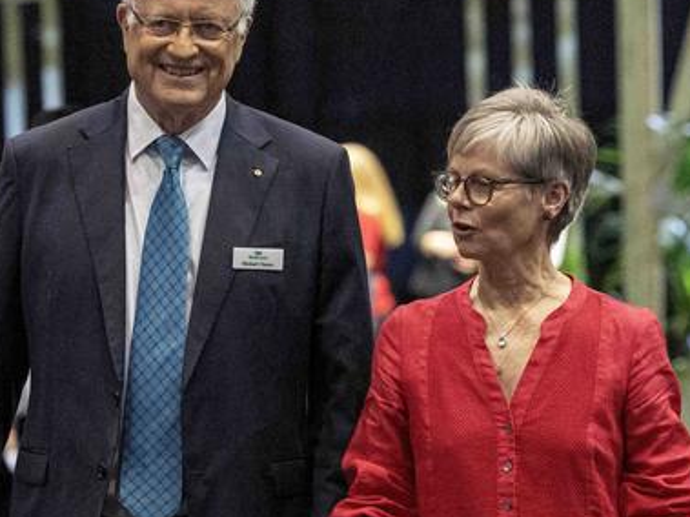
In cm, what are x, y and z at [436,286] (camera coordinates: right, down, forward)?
(34, 11, 1704)

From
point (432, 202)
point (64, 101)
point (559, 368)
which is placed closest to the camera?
point (559, 368)

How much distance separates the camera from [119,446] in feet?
22.1

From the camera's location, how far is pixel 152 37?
6764 millimetres

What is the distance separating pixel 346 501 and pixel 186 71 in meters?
0.69

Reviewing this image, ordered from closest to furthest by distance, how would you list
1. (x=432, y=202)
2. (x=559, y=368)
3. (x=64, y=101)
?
(x=559, y=368)
(x=432, y=202)
(x=64, y=101)

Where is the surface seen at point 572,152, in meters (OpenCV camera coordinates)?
(0.34, -0.16, 6.82)

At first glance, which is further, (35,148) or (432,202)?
(432,202)

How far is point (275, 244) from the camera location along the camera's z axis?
692 cm

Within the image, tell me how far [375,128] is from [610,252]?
279 centimetres

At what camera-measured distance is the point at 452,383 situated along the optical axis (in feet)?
22.3

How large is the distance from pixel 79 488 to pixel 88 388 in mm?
155

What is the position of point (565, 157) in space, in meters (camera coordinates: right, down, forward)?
(0.33, -0.15, 6.81)

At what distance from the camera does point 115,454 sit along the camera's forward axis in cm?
673

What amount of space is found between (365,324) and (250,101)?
701 inches

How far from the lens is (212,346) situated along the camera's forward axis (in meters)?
6.78

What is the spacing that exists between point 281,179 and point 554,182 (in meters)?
0.48

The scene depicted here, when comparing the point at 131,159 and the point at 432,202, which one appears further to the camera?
the point at 432,202

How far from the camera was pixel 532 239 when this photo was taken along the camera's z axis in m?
6.81

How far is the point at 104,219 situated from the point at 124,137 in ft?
0.66

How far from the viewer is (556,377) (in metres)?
6.73

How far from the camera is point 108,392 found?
675cm

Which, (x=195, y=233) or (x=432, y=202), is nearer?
(x=195, y=233)
